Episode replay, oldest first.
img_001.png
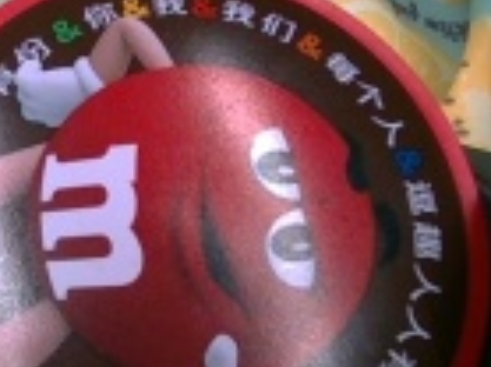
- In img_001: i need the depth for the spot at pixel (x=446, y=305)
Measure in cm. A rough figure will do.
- The spot at pixel (x=446, y=305) is at a depth of 8cm.
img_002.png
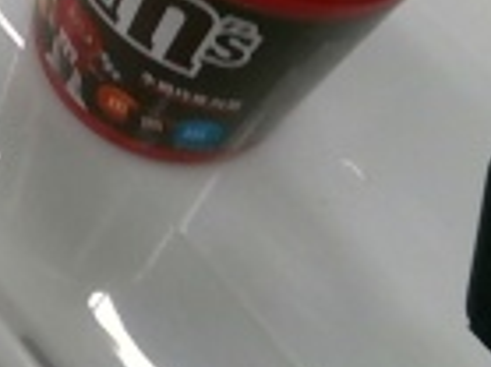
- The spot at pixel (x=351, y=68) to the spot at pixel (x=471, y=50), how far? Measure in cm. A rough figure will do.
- Measured point to point, the spot at pixel (x=351, y=68) and the spot at pixel (x=471, y=50) are 4cm apart.
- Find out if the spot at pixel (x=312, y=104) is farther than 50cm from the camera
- No
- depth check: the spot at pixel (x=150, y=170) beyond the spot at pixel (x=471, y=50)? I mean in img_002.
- No
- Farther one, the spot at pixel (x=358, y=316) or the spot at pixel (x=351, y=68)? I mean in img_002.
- When the spot at pixel (x=358, y=316) and the spot at pixel (x=351, y=68) are compared by camera distance, the farther is the spot at pixel (x=351, y=68).
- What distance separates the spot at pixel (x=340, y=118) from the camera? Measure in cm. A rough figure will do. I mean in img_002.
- The z-distance from the camera to the spot at pixel (x=340, y=118) is 20cm.
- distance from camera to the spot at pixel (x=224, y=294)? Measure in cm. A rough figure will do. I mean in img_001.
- Measured from the camera, the spot at pixel (x=224, y=294) is 8cm away.
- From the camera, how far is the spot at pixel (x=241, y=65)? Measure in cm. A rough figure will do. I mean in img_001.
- The depth of the spot at pixel (x=241, y=65) is 8cm.
